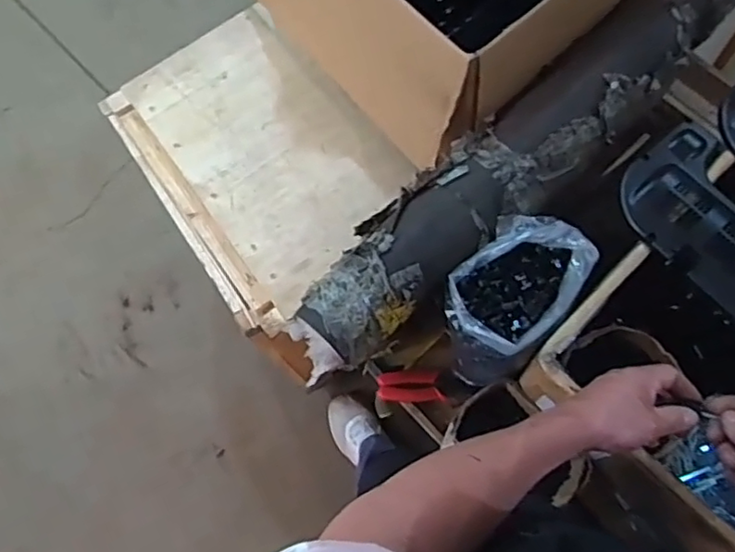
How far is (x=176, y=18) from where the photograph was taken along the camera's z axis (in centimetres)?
198.0

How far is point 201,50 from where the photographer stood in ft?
3.697

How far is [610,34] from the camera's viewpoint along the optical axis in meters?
0.844

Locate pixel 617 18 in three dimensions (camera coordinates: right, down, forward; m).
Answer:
(0.336, -0.345, 0.854)

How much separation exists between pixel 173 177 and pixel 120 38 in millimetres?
1221

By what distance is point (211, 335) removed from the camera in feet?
5.461

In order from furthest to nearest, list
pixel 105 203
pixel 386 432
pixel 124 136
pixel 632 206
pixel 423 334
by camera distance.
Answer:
pixel 105 203, pixel 386 432, pixel 124 136, pixel 423 334, pixel 632 206

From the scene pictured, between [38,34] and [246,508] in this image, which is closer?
[246,508]

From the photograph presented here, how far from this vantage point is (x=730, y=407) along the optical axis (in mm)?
640

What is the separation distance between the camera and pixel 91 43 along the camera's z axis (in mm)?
2034

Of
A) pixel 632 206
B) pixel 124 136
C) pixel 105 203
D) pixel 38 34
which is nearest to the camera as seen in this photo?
pixel 632 206

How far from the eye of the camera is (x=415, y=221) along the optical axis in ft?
2.572

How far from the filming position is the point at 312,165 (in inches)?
40.66

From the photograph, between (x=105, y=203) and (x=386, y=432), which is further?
(x=105, y=203)

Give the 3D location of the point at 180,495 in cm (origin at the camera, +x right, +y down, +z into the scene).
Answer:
(-47.0, 55.5, 160.7)

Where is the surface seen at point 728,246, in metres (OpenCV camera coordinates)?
(0.402, -0.033, 0.710)

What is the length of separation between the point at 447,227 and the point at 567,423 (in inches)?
11.40

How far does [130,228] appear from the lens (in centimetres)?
176.5

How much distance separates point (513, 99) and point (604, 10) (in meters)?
0.167

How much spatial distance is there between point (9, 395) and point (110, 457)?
328 mm

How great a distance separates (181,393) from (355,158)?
0.890 m

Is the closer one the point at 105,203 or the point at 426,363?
the point at 426,363

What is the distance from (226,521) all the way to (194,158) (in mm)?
944
